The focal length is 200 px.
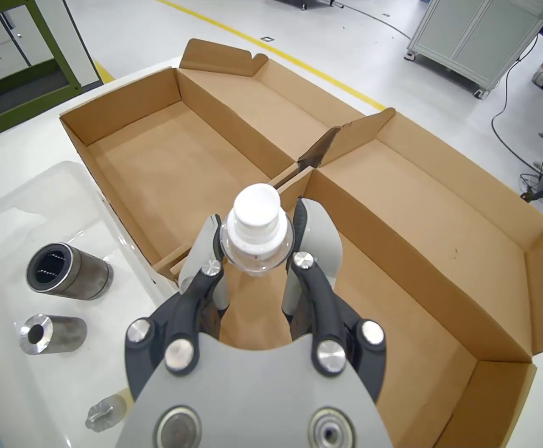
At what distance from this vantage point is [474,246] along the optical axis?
24.5cm

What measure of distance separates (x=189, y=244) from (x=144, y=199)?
14.7cm

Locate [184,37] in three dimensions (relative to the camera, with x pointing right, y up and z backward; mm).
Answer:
(-742, 1659, -1842)

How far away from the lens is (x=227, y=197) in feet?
1.019

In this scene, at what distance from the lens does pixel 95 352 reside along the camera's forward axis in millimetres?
213

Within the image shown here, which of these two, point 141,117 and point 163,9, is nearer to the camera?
point 141,117

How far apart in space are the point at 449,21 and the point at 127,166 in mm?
2651

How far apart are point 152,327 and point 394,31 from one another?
3.573 meters

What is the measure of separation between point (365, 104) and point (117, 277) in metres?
1.785

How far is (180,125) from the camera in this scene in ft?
1.253

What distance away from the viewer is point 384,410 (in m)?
0.196

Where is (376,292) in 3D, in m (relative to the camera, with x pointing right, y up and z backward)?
(0.147, -0.102, -0.255)

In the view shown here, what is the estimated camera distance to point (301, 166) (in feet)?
0.885

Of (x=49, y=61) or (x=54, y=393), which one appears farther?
(x=49, y=61)

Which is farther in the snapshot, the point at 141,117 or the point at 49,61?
the point at 49,61

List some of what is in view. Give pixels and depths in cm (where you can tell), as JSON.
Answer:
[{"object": "small metal fitting", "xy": [104, 417], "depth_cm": 15.4}, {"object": "plain steel bush", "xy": [52, 334], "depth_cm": 17.9}, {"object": "ribbed steel sleeve", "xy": [68, 272], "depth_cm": 18.7}, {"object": "clear tray", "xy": [63, 177]}]

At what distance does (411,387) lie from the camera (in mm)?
206

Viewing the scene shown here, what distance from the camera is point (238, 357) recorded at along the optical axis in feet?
0.187
